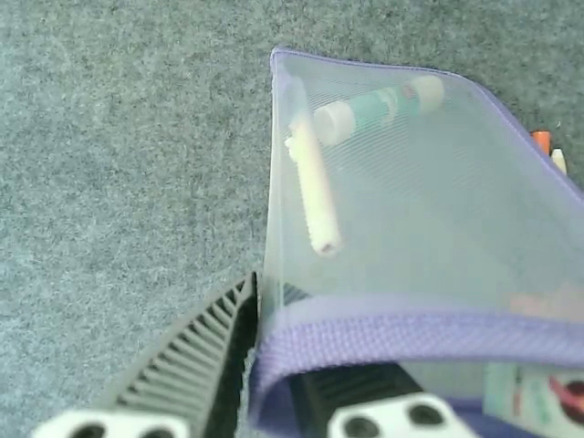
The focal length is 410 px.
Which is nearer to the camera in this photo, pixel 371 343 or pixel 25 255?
pixel 371 343

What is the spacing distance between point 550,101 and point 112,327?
0.313 meters

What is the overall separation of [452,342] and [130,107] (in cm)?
24.6

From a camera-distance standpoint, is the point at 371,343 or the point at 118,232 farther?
the point at 118,232

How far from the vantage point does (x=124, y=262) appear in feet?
0.878

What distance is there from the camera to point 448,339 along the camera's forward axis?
85 mm

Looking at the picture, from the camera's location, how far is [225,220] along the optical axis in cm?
26.5

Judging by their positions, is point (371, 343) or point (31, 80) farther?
point (31, 80)

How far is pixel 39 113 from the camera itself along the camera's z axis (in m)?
0.267

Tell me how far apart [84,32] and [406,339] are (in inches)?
10.99

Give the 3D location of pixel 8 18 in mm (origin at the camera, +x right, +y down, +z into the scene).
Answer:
(-184, -131, 267)

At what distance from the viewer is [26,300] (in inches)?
10.63

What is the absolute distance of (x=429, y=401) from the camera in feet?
0.247

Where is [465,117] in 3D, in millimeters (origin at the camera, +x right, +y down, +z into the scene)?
(101, -59, 239)

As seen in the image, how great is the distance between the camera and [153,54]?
0.264m

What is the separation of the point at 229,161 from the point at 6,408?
8.71 inches

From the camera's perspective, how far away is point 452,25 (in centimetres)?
25.9
